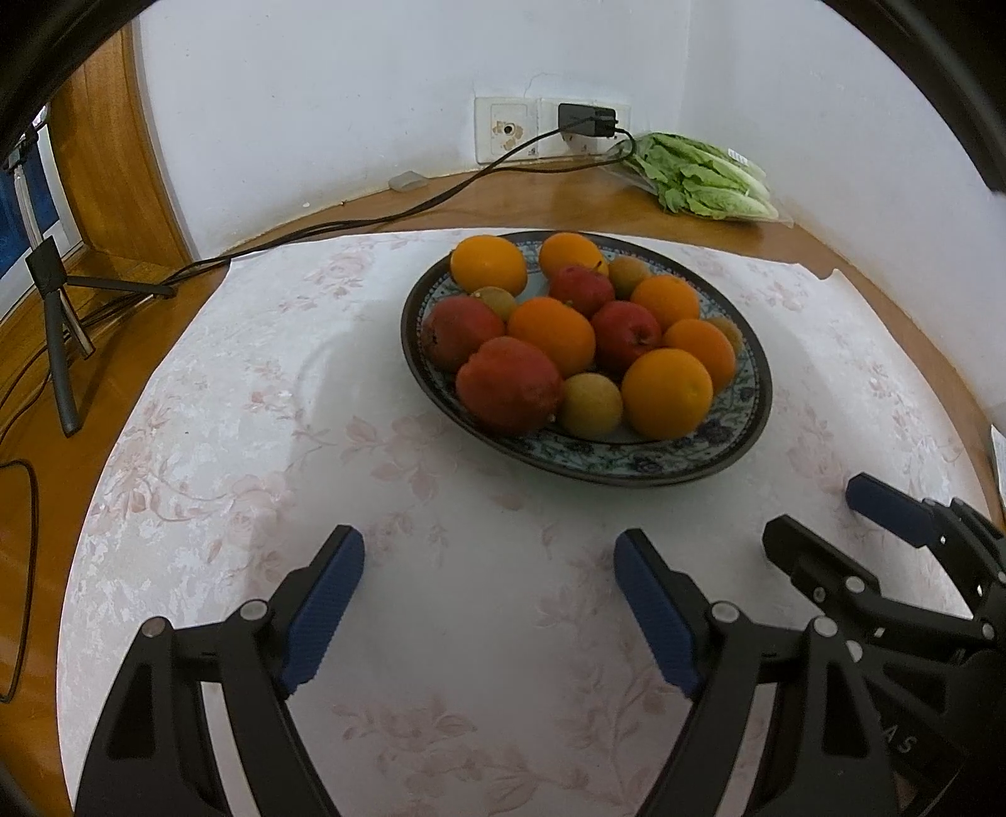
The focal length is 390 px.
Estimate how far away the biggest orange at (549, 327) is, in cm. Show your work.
Physical size ≈ 3.4 cm
Endpoints: (520, 305), (591, 361)
Size in pixels = √((591 - 520)² + (361 - 305)²) = 90 px
Depth = focal length · physical size / size in pixels = 390 · 3.4 / 90 = 14.7 cm
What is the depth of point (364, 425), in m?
0.148
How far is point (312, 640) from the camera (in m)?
0.073
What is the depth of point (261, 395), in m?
0.159
